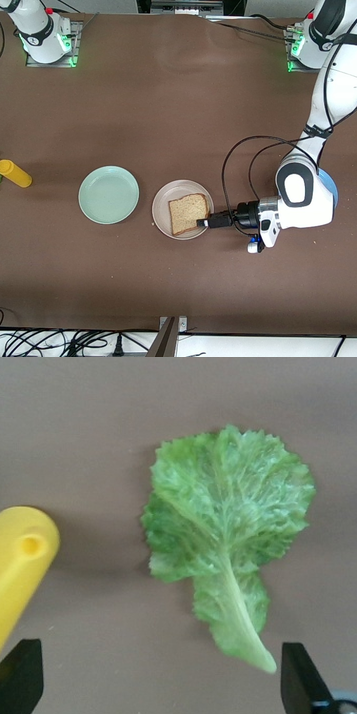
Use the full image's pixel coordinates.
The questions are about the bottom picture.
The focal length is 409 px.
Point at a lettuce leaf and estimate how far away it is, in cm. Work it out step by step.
Position in the image: (227, 523)
Endpoints: (202, 620), (243, 433)
Size in pixels = √((243 - 202)² + (620 - 433)²) = 191 px
Actual size ≈ 13.5 cm
Distance from the camera = focal length · actual size / size in pixels = 409 · 13.5 / 191 = 28.9 cm
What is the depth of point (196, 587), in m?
0.285
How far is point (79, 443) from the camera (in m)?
0.265
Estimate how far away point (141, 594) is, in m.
0.305
